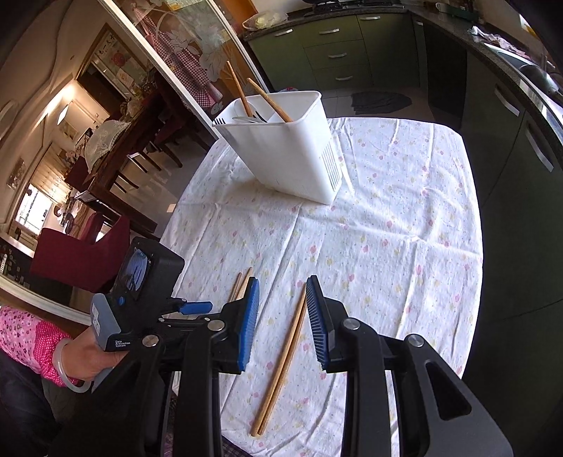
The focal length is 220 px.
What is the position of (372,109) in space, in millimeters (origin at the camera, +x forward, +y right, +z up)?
(1378, 725, 957)

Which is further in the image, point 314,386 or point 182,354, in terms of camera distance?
point 314,386

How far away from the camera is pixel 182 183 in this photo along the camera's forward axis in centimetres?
190.0

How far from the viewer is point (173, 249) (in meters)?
0.416

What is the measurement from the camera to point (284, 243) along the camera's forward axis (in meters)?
0.317

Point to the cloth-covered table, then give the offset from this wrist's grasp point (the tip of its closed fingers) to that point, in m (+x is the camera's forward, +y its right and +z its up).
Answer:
(387, 218), offset (0.137, 0.144, 0.055)

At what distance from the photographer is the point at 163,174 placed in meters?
2.198

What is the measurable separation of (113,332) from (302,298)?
22.1 cm

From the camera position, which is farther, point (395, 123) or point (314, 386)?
point (395, 123)

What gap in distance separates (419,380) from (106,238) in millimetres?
1789

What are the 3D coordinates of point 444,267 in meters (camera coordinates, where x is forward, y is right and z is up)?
(0.207, 0.204, -0.044)

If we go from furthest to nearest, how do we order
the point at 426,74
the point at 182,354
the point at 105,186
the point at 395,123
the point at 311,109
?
the point at 105,186 → the point at 426,74 → the point at 395,123 → the point at 311,109 → the point at 182,354

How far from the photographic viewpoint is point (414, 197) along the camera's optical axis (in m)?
0.264

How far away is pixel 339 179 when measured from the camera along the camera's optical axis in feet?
1.006

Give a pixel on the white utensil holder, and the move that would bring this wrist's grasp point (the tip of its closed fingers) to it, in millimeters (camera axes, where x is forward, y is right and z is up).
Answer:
[291, 150], offset (98, 13, 126)

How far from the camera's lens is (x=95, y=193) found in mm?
1211

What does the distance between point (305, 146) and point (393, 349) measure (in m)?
0.201

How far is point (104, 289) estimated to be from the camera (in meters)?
1.069

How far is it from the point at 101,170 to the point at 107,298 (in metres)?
1.725
